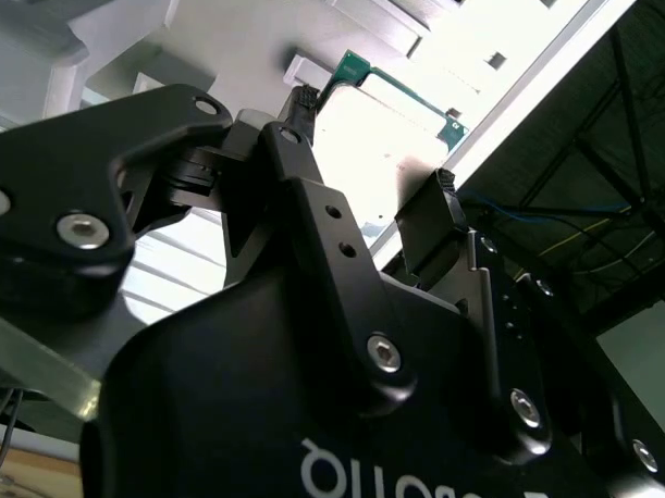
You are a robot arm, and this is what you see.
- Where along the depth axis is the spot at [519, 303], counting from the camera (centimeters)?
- Maybe 10.7 centimeters.
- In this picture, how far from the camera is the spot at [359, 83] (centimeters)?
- It's roughly 14.7 centimeters from the lens.
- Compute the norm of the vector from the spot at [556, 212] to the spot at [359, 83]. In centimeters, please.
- My estimate is 118.6 centimeters.
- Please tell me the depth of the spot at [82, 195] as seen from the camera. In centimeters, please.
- Approximately 6.9 centimeters.
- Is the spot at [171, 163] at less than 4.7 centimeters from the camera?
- no
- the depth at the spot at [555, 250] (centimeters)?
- I'd estimate 140.0 centimeters.
